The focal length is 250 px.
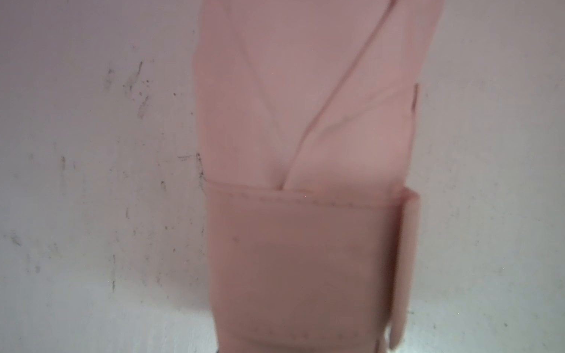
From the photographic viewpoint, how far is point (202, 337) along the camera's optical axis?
10.8 cm

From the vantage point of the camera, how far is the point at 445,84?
0.095m

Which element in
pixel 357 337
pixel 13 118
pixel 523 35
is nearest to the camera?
pixel 357 337

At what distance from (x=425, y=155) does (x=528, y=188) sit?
0.042 m

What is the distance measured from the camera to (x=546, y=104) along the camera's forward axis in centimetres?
9.2

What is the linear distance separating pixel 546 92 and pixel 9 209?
0.741 ft

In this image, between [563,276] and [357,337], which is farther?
[563,276]

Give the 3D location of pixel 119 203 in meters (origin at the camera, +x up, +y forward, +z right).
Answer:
(-0.011, 0.110, -0.069)

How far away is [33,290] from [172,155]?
8.4 cm

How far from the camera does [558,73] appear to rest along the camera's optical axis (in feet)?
0.300

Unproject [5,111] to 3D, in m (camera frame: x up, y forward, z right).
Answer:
(0.025, 0.113, -0.117)

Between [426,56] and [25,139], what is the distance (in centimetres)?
16.9

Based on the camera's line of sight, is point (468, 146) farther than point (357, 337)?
Yes

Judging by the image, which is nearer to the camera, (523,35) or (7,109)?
(523,35)

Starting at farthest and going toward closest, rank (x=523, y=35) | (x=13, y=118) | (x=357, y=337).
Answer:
(x=13, y=118) > (x=523, y=35) > (x=357, y=337)

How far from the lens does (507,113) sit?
0.093 meters

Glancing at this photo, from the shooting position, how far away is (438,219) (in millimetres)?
97

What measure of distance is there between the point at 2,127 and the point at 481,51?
0.651 feet

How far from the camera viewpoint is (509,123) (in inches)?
3.67

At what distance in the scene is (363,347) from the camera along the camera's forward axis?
2.49 inches

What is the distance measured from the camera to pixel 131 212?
0.109 metres

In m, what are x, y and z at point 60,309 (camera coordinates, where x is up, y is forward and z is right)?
(-0.055, 0.113, -0.097)
